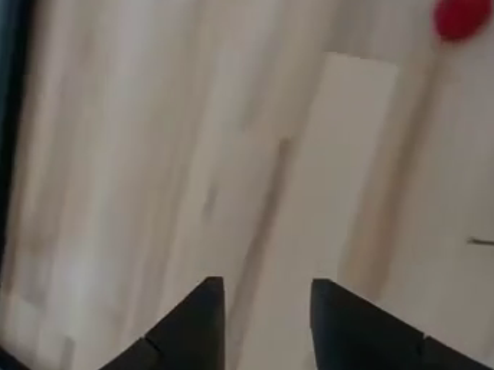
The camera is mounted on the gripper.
Query: If I want the jaws centered on the red cherry vertically in the wrist view, how far up or down do I go?
[A] up 0.075 meters [B] down 0.075 meters
Result: [A]
Query: Along the line the hand is pointing, how far ahead of the fingertips does the red cherry lie?
[A] 0.293 meters [B] 0.061 meters [C] 0.133 meters
Result: [C]
Query: Left or right: which way must the jaws travel to line up with the red cherry?
[A] left [B] right
Result: [B]
